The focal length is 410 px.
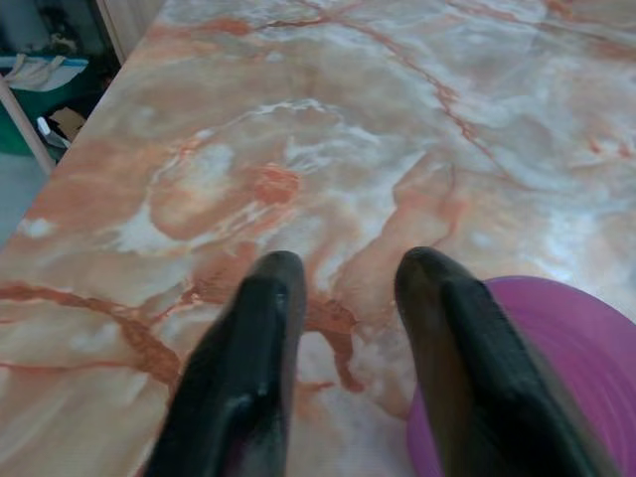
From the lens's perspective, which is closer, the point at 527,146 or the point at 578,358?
the point at 578,358

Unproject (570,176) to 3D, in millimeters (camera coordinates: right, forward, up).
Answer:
(185, 300, 46)

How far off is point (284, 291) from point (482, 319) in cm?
3.5

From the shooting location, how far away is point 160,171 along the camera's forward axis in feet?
0.947

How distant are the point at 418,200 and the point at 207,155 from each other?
0.160 m

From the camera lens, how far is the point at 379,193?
0.280 m

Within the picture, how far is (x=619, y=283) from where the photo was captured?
23.6cm

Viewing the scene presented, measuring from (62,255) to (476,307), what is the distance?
24.7cm

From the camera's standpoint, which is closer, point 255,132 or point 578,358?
point 578,358

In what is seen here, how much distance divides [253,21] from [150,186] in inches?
11.48

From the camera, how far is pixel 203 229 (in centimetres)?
25.4

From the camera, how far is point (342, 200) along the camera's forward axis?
27.4 cm

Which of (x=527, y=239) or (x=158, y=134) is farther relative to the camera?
(x=158, y=134)

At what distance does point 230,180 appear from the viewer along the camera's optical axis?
0.284 metres

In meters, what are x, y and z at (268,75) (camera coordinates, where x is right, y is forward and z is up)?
(-0.053, 0.385, 0.157)

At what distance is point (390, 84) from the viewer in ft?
1.243

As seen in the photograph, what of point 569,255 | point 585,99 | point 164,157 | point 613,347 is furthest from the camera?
point 585,99

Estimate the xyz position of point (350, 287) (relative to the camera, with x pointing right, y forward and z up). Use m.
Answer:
(0.015, 0.228, -0.028)

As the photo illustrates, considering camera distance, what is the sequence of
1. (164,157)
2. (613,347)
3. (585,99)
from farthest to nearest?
(585,99), (164,157), (613,347)

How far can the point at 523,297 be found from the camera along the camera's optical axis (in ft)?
0.447

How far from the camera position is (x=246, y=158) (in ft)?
0.986

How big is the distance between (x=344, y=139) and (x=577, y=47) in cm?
32.8

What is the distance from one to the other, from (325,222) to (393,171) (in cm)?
7.3
